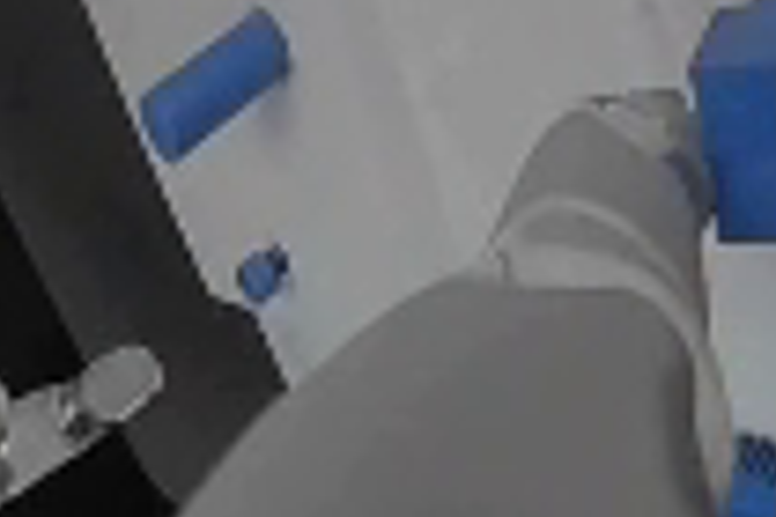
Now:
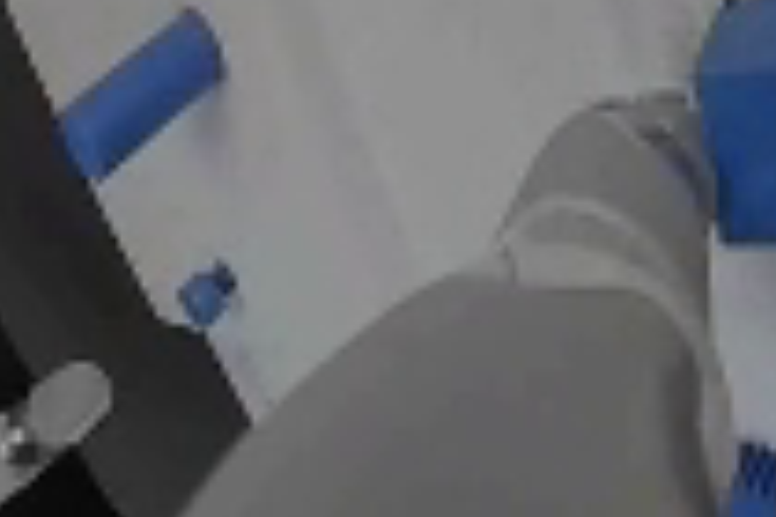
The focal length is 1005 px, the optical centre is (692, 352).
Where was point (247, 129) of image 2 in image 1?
[311, 123]
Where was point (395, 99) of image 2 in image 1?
[450, 106]
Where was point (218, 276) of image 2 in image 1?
[273, 258]
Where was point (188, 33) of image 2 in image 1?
[258, 30]
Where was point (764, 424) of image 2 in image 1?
[763, 417]
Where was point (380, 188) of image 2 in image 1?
[433, 186]
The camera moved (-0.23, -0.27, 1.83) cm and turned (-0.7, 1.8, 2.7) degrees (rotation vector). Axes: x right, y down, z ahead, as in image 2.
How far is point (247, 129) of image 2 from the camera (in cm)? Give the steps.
Match in image 1: (311, 123)
Lens distortion: too large to triangulate
Depth by eye ≈ 22.5 cm
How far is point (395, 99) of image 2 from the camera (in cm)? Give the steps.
Match in image 1: (450, 106)
Lens distortion: too large to triangulate
Depth by eye ≈ 21.0 cm
